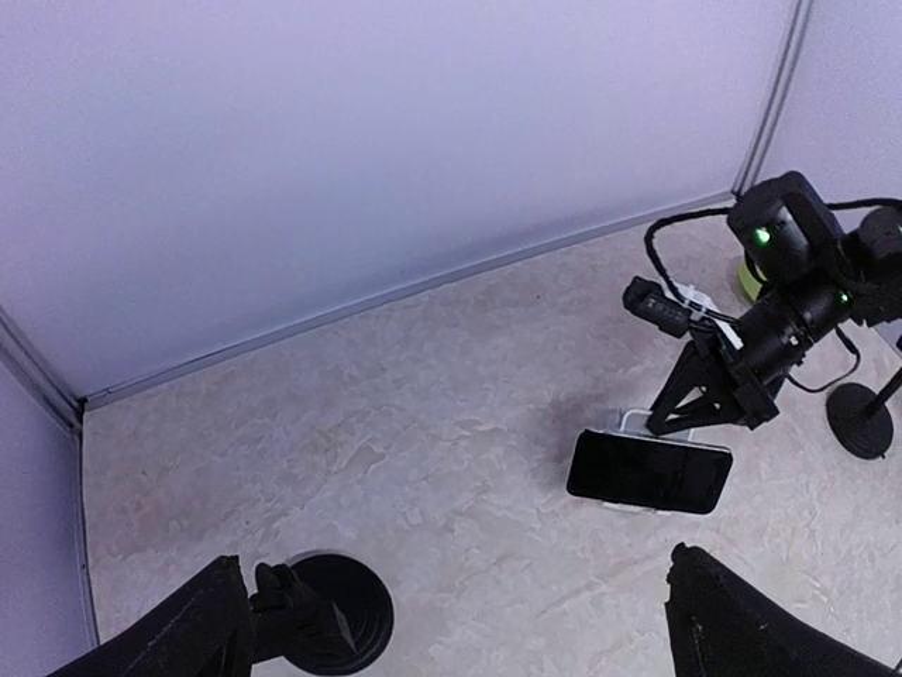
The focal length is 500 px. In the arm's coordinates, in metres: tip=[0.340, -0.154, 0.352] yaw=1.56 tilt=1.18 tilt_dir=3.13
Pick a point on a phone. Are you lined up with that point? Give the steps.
Phone: at (671, 476)
Spot straight below the gripper: (456, 675)
Offset right in the picture ~ 0.188 m
Offset up in the picture ~ 0.147 m
Picture right, in the arm's axes = (cos(yaw), sin(yaw)) = (cos(1.56), sin(1.56)) = (0.011, 1.000)
Picture up, in the arm's axes = (-sin(yaw), cos(yaw)) = (-1.000, 0.011)
Move = offset right * picture right + offset up * picture up = 0.188 * (0.011, 1.000) + 0.147 * (-1.000, 0.011) = (-0.145, 0.190) m
New position = tip + move = (0.340, -0.154) + (-0.145, 0.190) = (0.195, 0.036) m
Length of the move = sqrt((-0.145)**2 + 0.190**2) = 0.239 m
Lined up (within 0.02 m)? 0.239 >= 0.02, so no
